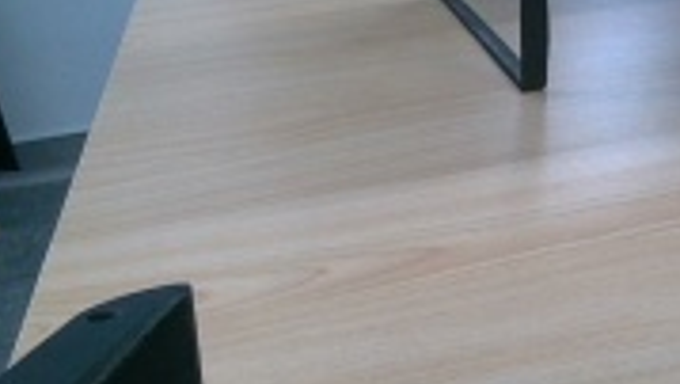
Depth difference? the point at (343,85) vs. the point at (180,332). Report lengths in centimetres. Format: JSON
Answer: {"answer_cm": 43.9}
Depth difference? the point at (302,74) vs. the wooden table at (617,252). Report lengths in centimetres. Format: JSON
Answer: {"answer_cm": 23.0}
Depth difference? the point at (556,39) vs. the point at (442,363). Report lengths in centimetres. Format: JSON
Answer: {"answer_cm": 26.6}
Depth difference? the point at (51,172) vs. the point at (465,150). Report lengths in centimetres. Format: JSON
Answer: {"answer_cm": 178.2}
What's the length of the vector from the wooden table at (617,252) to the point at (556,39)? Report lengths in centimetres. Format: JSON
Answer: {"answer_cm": 26.1}
